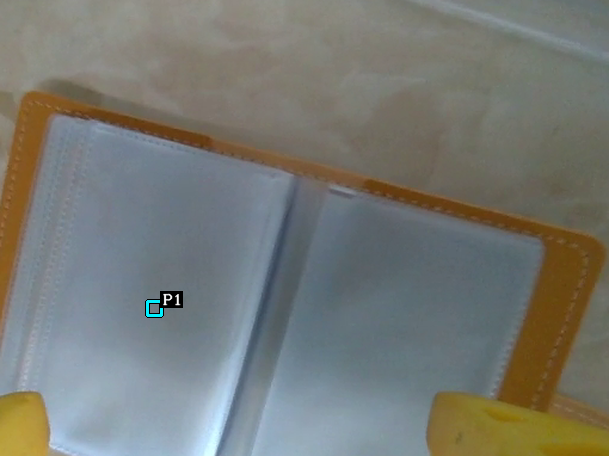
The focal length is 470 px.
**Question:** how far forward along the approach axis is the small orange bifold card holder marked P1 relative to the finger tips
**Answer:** 40 mm

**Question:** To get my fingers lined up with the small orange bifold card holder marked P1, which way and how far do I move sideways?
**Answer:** 23 mm left

